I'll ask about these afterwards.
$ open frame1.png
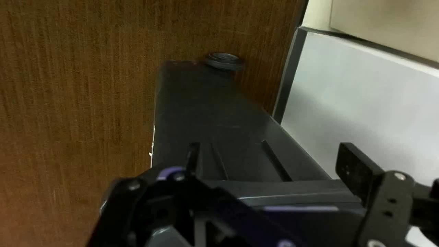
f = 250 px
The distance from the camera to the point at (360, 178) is 13.4 centimeters.
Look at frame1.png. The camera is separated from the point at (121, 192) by 10.3 centimeters.
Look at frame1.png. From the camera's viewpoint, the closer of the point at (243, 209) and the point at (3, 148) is the point at (243, 209).
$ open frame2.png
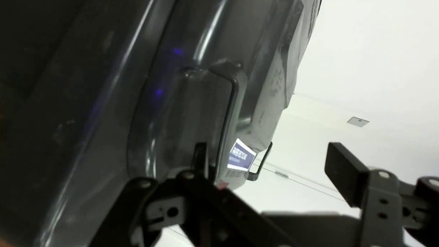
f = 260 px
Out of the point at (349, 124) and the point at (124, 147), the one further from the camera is the point at (349, 124).
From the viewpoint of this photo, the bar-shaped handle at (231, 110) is 17.9 centimeters away.
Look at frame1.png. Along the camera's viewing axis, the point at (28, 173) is 97.7 centimeters out.
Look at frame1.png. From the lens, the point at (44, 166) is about 98.0 centimeters away.
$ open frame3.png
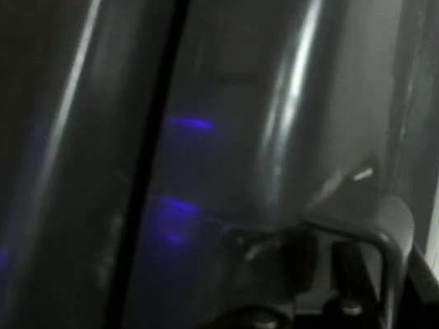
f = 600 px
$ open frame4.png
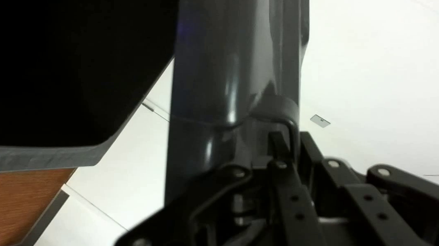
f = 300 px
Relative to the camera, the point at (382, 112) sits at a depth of 133.9 centimeters.
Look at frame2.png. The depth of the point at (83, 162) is 14.1 centimeters.
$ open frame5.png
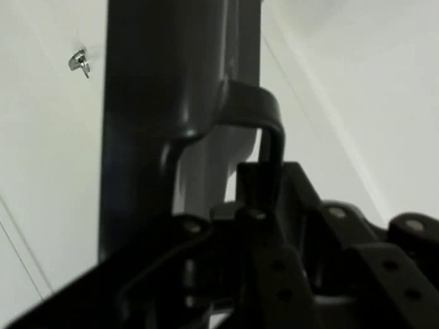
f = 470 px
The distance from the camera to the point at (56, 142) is 218.1 centimeters.
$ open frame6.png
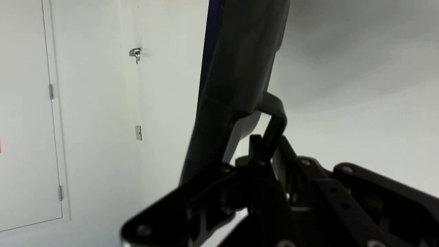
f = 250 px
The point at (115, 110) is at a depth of 213.8 centimeters.
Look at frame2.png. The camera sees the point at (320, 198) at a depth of 218.9 centimeters.
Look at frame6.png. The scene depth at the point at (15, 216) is 188.8 centimeters.
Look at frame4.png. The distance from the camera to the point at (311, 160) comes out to 13.7 centimeters.
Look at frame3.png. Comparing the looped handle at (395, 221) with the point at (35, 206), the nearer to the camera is the point at (35, 206).
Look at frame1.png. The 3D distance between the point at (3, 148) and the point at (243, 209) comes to 114.5 centimeters.
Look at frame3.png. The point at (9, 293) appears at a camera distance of 10.9 centimeters.
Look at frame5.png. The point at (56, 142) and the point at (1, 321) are 84.0 centimeters apart.
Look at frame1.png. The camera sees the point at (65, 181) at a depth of 103.5 centimeters.
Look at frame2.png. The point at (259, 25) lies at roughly 22.1 centimeters from the camera.
